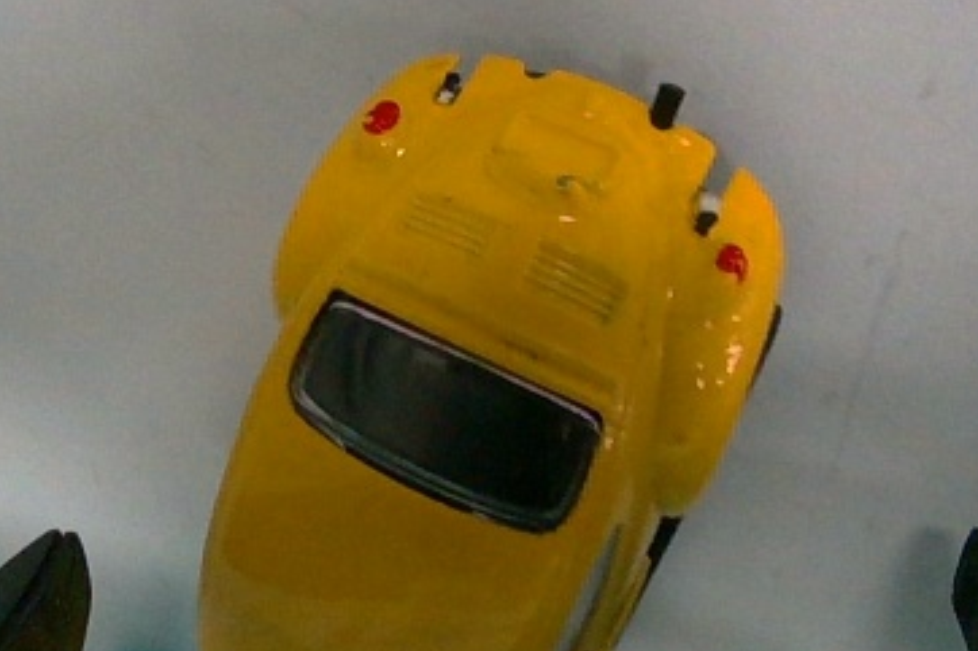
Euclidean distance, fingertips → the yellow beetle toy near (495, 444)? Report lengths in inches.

1.0

